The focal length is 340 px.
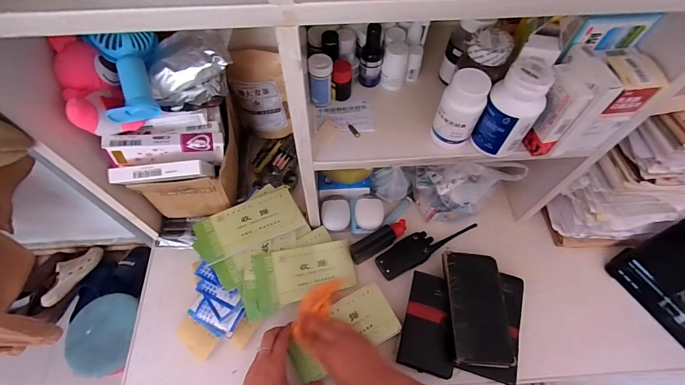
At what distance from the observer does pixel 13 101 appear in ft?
1.175

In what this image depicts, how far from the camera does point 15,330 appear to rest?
53.1cm

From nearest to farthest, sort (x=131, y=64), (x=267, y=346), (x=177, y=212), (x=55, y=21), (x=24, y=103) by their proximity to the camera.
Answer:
1. (x=55, y=21)
2. (x=24, y=103)
3. (x=131, y=64)
4. (x=267, y=346)
5. (x=177, y=212)

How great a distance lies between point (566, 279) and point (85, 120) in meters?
0.851

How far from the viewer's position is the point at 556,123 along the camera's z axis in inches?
15.68

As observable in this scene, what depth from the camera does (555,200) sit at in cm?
63.1

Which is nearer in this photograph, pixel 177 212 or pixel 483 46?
pixel 483 46

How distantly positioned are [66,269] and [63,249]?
158 mm

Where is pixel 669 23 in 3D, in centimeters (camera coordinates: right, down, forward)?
(34.7, -18.0, 35.6)

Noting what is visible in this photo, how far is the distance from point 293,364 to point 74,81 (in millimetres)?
486

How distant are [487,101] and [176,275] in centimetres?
58.1

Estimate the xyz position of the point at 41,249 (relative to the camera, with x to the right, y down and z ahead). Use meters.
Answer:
(-1.154, 0.217, 1.284)

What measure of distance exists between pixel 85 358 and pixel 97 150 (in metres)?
0.891

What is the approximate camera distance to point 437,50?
50.3 cm

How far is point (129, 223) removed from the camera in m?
0.566

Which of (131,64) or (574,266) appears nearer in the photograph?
(131,64)

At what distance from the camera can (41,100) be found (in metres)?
0.385

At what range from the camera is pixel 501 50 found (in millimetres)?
389

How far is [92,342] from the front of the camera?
1.028 m

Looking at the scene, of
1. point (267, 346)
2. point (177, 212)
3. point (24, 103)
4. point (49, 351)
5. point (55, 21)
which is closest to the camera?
point (55, 21)

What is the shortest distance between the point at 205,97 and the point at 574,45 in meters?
0.462

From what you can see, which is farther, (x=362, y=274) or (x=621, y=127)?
(x=362, y=274)

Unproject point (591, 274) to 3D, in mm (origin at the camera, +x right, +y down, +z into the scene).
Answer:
(477, 158, 642)
